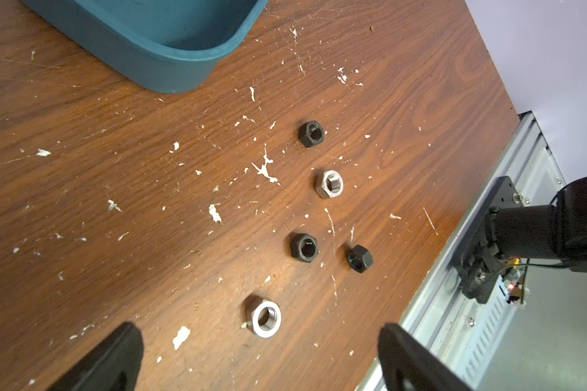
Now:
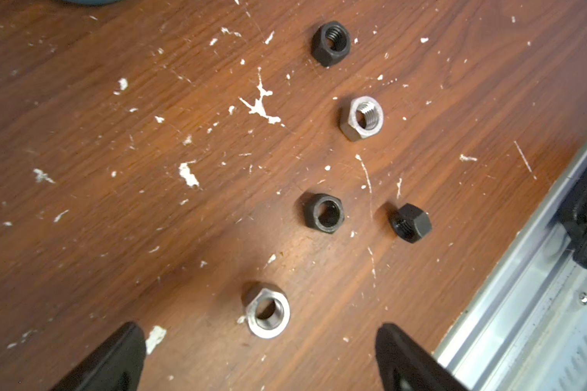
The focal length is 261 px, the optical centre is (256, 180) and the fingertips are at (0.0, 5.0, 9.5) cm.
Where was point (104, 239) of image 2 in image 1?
[152, 256]
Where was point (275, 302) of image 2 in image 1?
[270, 311]
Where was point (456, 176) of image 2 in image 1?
[388, 229]
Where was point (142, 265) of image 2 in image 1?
[177, 278]
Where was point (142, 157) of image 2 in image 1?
[184, 197]
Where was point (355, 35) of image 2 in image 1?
[325, 129]
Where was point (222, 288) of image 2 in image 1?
[232, 299]
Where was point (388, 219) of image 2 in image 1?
[345, 255]
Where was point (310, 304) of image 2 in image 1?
[292, 316]
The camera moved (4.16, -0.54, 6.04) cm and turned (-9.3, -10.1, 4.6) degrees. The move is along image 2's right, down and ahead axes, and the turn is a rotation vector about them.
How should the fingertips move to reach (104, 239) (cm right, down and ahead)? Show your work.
Match in image 1: (152, 256)
Lens distortion: small
Corrected for the turn = (152, 256) rotated by (9.3, 10.1, -4.6) degrees = (209, 215)
Disparity in x = 209 − 104 = 105 px
Pixels from centre = 209 − 256 = -47 px
Depth = (focal length × move right − pixels from centre × move ahead) / disparity = (261 × 4.16 − (-47) × 6.04) / 105 = (1085.76 − (-283.88)) / 105 = 1369.64 / 105 = 13.0 cm
Right of the camera ≈ -7.6 cm
Down from the camera ≈ 2.7 cm
From the fingertips = (right, down, depth) − fingertips = (-7.6, 2.7, 13.0) − (0.0, 5.0, 9.5) = (-7.6, -2.3, 3.5) cm
Is that point where the fingertips would close? no
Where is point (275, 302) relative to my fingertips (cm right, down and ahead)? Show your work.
Match in image 1: (270, 311)
Lens distortion: small
Corrected for the turn = (270, 311) rotated by (9.3, 10.1, -4.6) degrees = (323, 261)
Disparity in x = 323 − 275 = 48 px
Pixels from centre = 323 − 256 = 67 px
Depth = (focal length × move right − pixels from centre × move ahead) / disparity = (261 × 4.16 − 67 × 6.04) / 48 = (1085.76 − 404.68) / 48 = 681.08 / 48 = 14.2 cm
Right of the camera ≈ 1.0 cm
Down from the camera ≈ 6.2 cm
From the fingertips = (right, down, depth) − fingertips = (1.0, 6.2, 14.2) − (0.0, 5.0, 9.5) = (1.0, 1.2, 4.7) cm
Is that point where the fingertips would close? no
